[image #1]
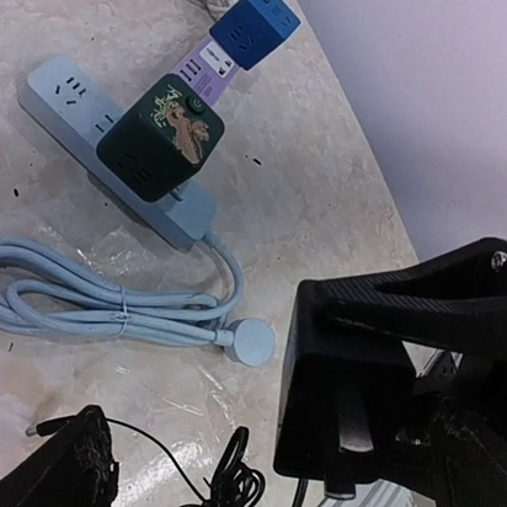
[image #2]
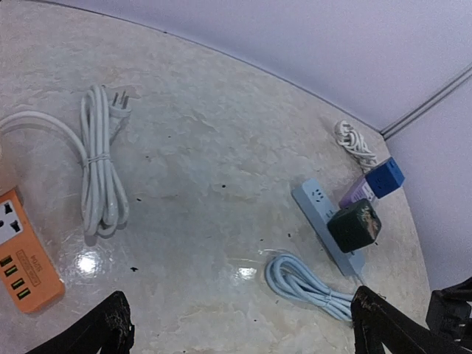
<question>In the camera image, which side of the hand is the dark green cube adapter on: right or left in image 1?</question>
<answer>left</answer>
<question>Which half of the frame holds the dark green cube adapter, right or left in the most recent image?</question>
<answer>right</answer>
